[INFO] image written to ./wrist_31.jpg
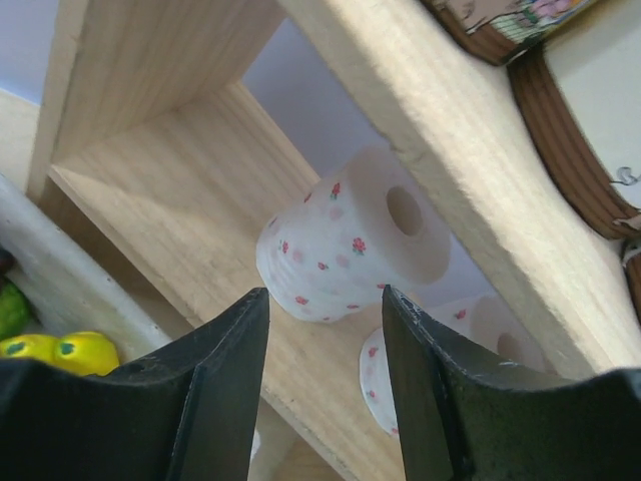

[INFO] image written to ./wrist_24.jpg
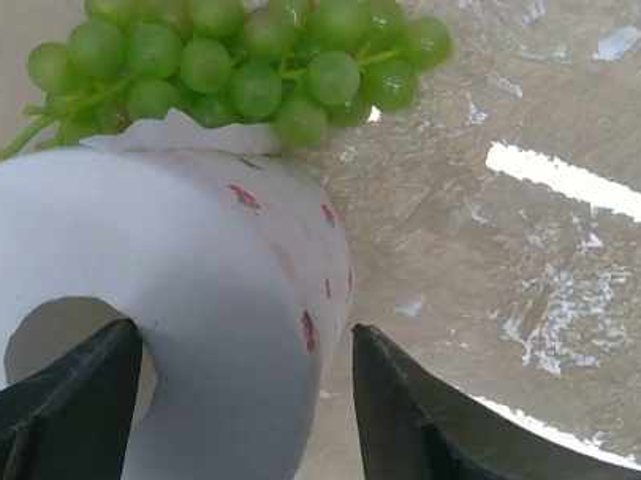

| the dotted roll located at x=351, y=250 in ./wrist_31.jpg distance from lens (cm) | 25.8 |
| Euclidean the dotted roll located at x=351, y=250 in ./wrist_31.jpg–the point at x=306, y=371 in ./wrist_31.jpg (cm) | 11.8 |
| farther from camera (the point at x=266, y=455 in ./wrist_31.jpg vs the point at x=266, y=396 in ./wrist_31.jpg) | point at x=266, y=455 in ./wrist_31.jpg |
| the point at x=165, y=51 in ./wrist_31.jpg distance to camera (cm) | 23.4 |
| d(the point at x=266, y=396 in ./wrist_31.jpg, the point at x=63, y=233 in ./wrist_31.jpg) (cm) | 18.5 |
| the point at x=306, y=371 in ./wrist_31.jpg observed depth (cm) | 31.6 |
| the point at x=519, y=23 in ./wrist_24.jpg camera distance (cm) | 22.3 |
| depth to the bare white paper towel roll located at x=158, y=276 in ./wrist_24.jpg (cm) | 13.4 |
